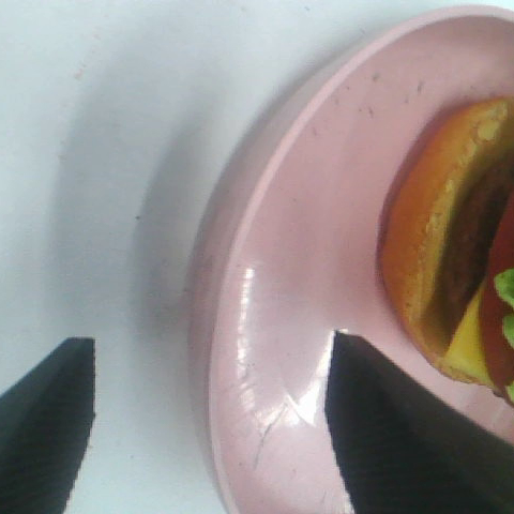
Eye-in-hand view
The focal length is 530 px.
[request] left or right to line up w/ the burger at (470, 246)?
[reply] right
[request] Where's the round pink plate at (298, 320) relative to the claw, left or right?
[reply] right
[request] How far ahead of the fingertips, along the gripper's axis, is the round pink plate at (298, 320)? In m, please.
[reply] 0.063 metres
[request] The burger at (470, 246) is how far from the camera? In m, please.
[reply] 0.167 metres
